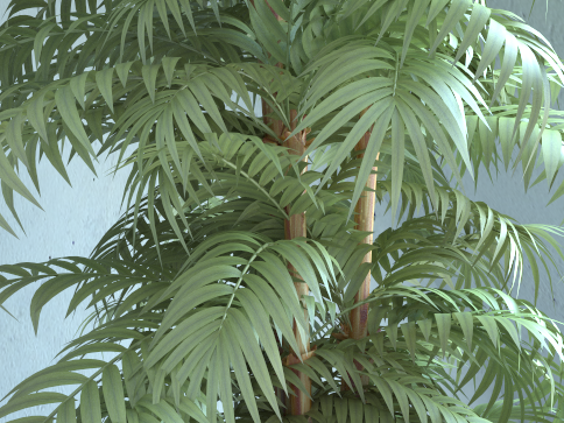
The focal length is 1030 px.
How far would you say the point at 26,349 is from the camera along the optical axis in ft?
7.08

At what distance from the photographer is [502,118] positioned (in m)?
1.02

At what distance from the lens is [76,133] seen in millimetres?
921

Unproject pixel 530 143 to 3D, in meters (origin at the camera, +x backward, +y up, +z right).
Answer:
(-0.97, 0.06, 0.23)

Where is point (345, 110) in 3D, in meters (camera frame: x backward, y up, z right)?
(-0.85, 0.08, 0.05)

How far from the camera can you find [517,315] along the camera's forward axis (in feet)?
3.73

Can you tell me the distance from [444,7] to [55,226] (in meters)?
1.42

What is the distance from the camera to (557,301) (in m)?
2.52

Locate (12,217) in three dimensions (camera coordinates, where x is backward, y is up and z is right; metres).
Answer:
(-2.14, -0.01, -0.56)

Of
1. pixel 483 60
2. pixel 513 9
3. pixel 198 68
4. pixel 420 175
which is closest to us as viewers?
pixel 483 60

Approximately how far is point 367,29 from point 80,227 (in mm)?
1300

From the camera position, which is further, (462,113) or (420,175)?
(420,175)

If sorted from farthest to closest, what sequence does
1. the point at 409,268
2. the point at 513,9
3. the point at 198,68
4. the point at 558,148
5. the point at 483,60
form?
1. the point at 513,9
2. the point at 409,268
3. the point at 198,68
4. the point at 558,148
5. the point at 483,60

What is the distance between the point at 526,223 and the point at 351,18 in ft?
4.80

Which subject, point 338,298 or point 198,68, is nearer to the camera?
point 198,68

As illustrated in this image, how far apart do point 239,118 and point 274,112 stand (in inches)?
1.7

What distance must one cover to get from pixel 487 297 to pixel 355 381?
0.61 feet

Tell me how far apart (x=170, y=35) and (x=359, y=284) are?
37 centimetres

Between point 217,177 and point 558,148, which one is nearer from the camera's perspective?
point 558,148

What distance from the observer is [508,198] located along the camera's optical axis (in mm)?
2385

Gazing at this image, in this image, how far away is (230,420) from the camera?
0.94 m

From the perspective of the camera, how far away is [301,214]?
46.4 inches

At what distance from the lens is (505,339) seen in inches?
49.7
